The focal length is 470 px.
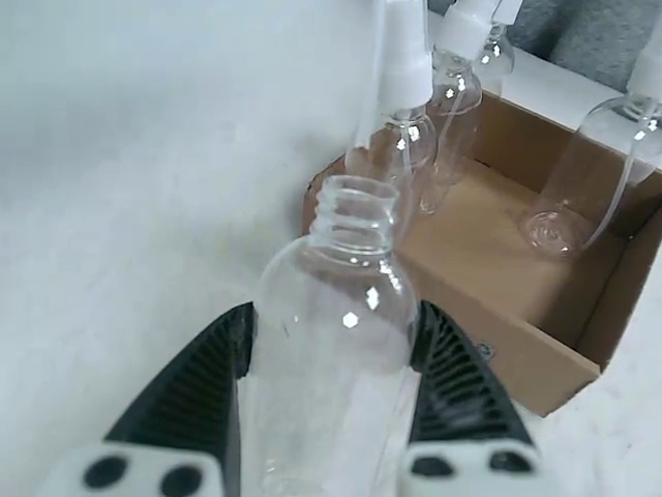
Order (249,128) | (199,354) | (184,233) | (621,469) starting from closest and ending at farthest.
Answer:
(199,354) < (621,469) < (184,233) < (249,128)

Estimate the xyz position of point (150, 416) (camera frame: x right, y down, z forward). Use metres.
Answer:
(-0.035, 0.031, 0.085)

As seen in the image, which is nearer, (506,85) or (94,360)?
(94,360)

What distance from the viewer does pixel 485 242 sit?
28.9 cm

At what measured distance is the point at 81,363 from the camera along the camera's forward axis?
0.22 meters

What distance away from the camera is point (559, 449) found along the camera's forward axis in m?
0.22

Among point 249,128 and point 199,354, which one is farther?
point 249,128

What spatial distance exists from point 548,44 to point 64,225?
16.47 inches

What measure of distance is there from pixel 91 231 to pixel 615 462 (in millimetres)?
299

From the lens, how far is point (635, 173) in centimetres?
22.6

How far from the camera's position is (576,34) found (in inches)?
15.74

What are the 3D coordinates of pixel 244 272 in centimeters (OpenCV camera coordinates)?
(-5.5, 1.4, 26.6)

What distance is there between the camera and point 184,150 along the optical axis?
1.067 ft

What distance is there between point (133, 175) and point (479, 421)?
28.3cm

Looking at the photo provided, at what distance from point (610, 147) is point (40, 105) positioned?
37.4 cm

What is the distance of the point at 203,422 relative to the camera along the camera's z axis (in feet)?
0.29

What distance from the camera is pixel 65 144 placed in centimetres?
31.9

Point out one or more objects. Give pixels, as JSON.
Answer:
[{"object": "open bottle", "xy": [330, 294]}]
